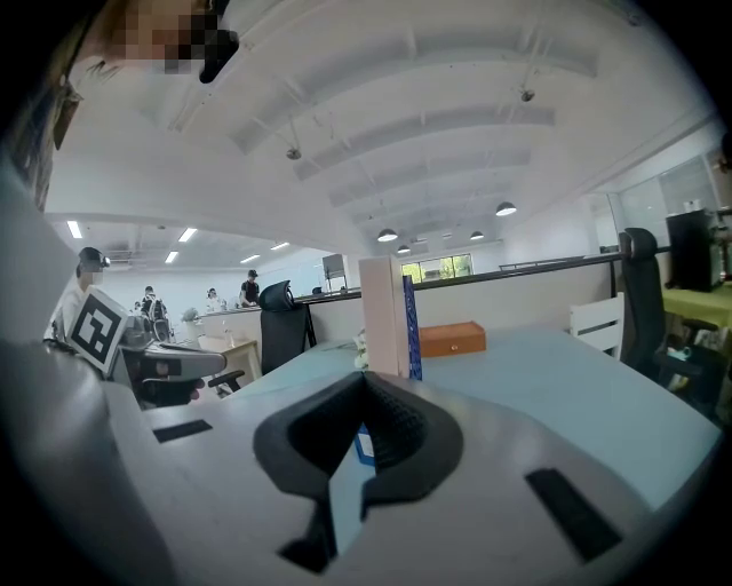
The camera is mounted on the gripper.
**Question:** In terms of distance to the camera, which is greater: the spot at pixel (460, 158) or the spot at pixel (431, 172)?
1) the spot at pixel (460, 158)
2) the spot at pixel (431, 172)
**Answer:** 2

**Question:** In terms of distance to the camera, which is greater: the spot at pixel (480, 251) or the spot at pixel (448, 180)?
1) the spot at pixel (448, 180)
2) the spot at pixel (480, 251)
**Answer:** 2

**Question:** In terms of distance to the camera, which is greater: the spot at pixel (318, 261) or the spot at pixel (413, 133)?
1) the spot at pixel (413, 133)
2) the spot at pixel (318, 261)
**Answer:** 2

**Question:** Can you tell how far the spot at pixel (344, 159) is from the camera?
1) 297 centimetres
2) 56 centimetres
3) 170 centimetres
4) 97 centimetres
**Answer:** 1

